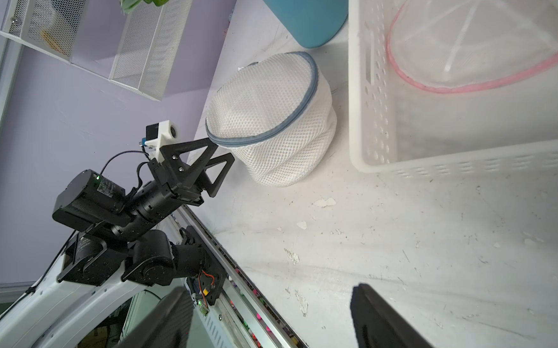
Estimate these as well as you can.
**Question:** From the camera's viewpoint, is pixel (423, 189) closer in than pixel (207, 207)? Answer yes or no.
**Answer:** Yes.

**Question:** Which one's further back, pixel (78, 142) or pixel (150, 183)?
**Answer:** Pixel (78, 142).

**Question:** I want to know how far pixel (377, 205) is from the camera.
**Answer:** 25.5cm.

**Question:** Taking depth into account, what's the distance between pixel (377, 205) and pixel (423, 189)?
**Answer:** 4.8cm.

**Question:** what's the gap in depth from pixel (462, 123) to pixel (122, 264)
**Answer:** 14.2cm.

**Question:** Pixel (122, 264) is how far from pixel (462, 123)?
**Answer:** 51.0cm.

